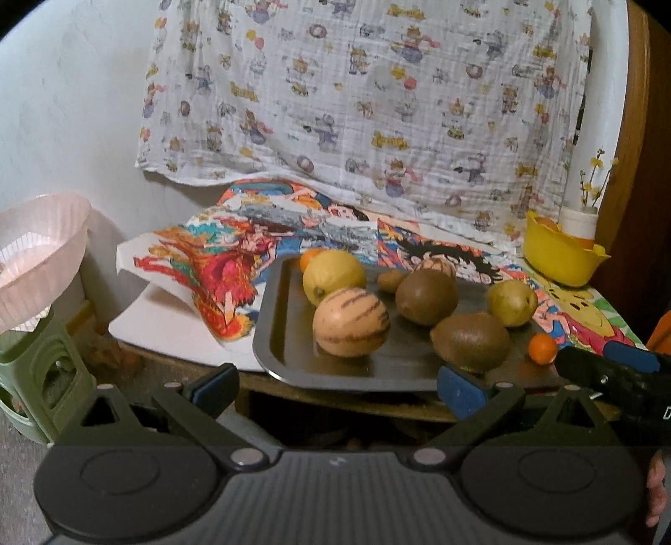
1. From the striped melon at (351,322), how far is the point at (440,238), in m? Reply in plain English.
Straight-line distance, the striped melon at (351,322) to the point at (440,238): 0.440 m.
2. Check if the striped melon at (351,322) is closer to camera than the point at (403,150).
Yes.
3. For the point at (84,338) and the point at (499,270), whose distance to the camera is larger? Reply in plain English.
Of the point at (84,338) and the point at (499,270), the more distant from the viewpoint is the point at (84,338).
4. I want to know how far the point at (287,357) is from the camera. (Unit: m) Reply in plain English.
Looking through the camera, the point at (287,357) is about 0.217 m away.
